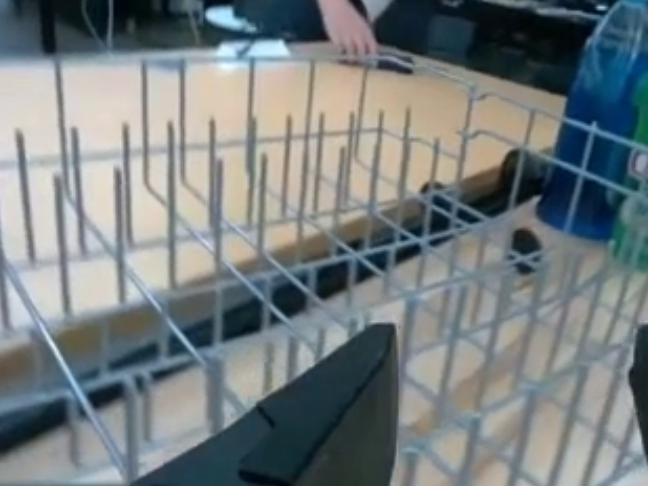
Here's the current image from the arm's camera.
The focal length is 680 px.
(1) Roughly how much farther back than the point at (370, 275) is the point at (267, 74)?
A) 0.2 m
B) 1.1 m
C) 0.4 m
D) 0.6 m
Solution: D
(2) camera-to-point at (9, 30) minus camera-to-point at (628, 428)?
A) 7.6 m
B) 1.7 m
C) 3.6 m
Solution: C
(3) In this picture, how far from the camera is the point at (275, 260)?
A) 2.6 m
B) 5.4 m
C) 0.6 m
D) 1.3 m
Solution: C
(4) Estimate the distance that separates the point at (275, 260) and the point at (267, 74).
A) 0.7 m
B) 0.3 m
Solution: A
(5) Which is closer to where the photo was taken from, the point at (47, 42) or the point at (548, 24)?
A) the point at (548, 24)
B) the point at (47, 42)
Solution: A
